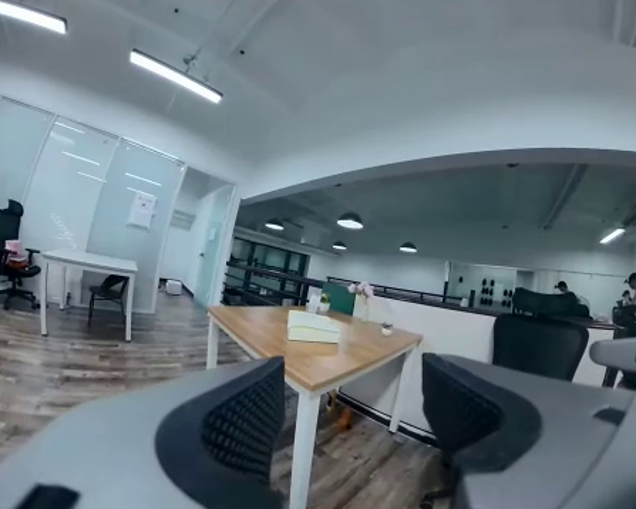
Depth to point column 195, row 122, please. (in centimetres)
around 301.8 centimetres
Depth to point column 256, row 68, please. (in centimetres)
around 250.4 centimetres
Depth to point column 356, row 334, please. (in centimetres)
around 116.1 centimetres
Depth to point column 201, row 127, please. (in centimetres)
around 309.7 centimetres
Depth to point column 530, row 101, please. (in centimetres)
around 91.6 centimetres
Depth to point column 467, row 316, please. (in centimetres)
around 108.6 centimetres
